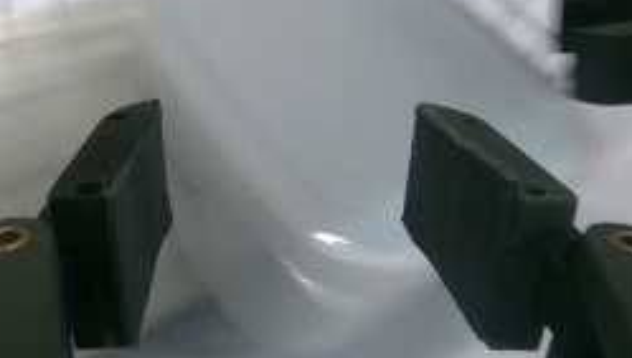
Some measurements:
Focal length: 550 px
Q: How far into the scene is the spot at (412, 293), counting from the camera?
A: 220 millimeters
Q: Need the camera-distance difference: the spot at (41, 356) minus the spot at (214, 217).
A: -138 millimeters
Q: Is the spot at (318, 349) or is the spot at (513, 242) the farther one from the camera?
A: The spot at (318, 349)
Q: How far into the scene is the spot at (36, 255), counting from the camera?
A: 67 millimeters
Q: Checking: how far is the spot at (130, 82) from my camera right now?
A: 230 millimeters
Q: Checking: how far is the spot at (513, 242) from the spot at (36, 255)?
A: 66 millimeters
